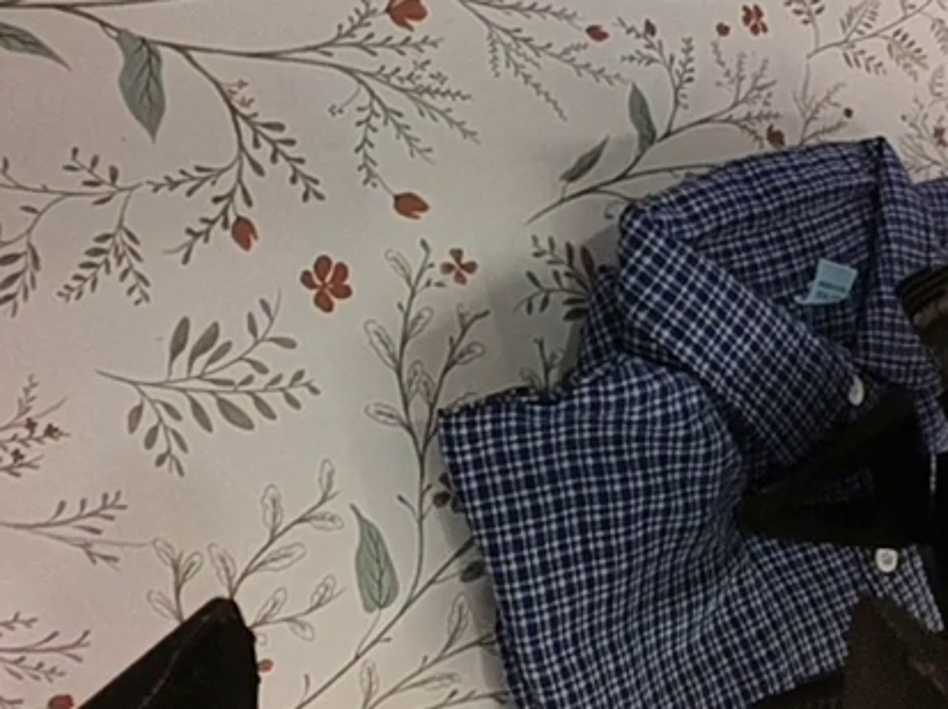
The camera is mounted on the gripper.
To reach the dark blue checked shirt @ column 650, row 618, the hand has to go right.
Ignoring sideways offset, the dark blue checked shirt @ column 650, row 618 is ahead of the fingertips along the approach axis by 10.7 centimetres.
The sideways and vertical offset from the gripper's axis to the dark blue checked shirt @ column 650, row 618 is 3.4 centimetres right and 13.3 centimetres down.
